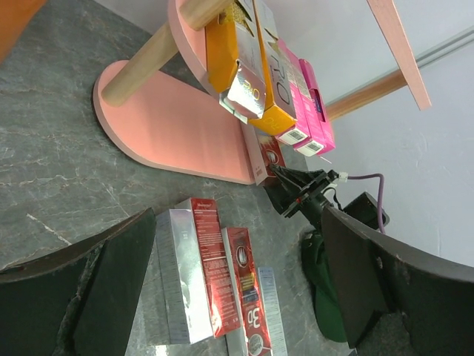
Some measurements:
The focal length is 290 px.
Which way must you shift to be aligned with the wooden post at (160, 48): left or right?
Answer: left
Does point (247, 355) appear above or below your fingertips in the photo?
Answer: below
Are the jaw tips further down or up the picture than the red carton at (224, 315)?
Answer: up
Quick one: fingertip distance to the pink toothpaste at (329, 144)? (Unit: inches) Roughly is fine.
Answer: ~13 inches
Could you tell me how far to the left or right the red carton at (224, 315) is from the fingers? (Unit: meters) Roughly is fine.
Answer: 0.02 meters to the left
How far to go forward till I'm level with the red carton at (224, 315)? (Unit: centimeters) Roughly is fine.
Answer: ~3 centimeters
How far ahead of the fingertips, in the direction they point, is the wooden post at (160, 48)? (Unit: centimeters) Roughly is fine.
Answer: ~23 centimeters
